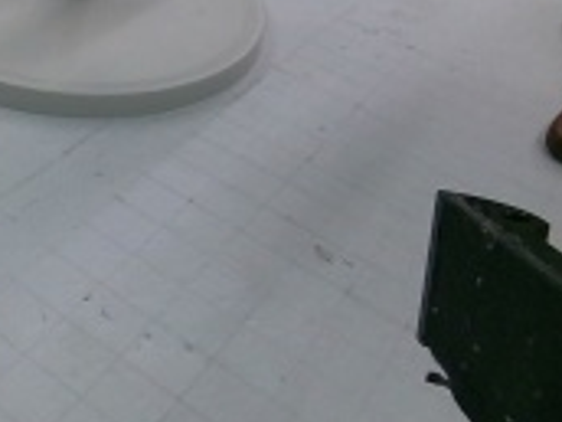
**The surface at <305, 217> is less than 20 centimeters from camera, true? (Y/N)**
N.

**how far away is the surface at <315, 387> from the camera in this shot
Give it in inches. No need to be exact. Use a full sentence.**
From the viewpoint of this photo, the surface at <315, 387> is 9 inches away.

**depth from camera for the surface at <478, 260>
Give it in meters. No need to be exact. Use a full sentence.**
From where the picture was taken, the surface at <478, 260> is about 0.10 meters away.

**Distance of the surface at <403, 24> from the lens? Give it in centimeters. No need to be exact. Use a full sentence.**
The surface at <403, 24> sits 45 centimeters from the camera.

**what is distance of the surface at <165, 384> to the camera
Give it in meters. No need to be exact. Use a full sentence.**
The distance from the camera to the surface at <165, 384> is 0.22 meters.

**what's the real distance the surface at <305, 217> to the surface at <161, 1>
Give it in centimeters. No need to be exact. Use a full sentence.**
The distance of the surface at <305, 217> from the surface at <161, 1> is about 16 centimeters.

